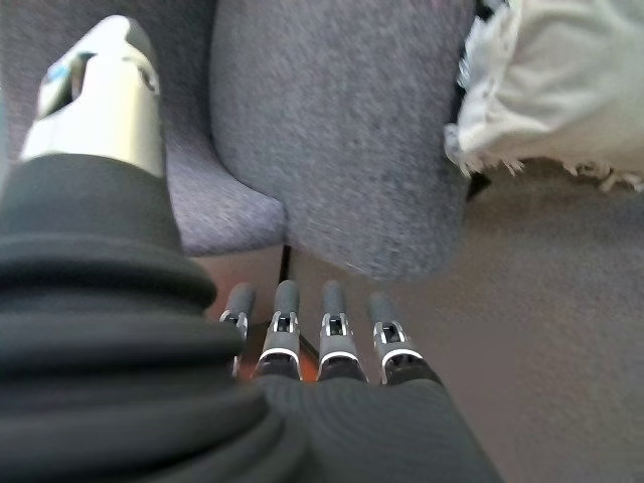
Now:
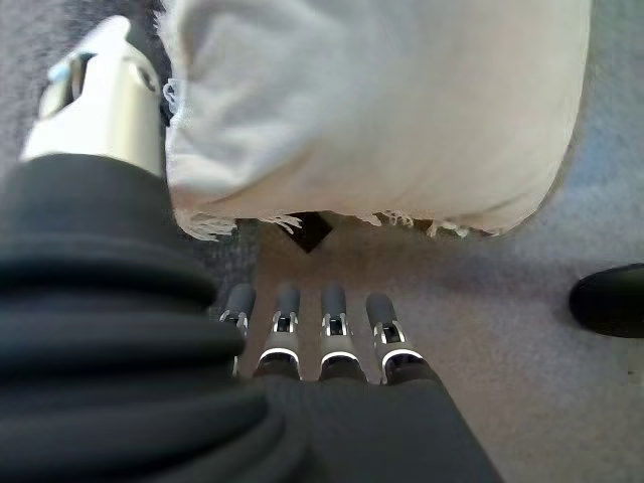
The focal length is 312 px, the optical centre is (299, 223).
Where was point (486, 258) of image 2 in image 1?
out of view
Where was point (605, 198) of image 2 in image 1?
out of view
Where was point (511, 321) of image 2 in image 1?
out of view
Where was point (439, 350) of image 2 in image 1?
[580, 278]
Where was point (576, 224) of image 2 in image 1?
out of view
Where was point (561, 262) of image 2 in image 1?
out of view
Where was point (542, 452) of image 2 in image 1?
out of view
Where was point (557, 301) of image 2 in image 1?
out of view
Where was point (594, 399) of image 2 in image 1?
out of view
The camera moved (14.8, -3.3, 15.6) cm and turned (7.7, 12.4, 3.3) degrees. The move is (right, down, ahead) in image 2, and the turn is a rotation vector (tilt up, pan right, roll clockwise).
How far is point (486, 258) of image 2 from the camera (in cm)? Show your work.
In image 1: out of view, so can't triangulate
Depth ≈ 39.9 cm
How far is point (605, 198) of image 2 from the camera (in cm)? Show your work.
In image 1: out of view, so can't triangulate
Depth ≈ 32.7 cm
